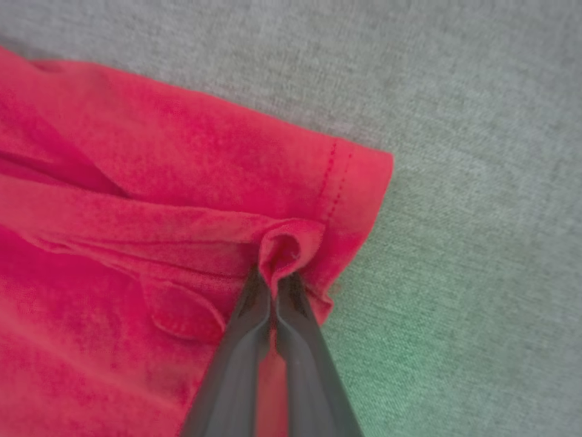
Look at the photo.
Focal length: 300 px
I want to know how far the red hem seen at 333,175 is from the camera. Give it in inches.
About 3.3 in from the camera.
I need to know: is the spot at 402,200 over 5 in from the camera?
No.
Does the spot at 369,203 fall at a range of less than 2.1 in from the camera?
No.
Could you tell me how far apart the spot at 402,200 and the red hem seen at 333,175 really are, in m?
It's about 0.024 m.
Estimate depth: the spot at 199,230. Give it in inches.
Depth: 3.3 in.
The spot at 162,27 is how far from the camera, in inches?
Close to 3.3 in.
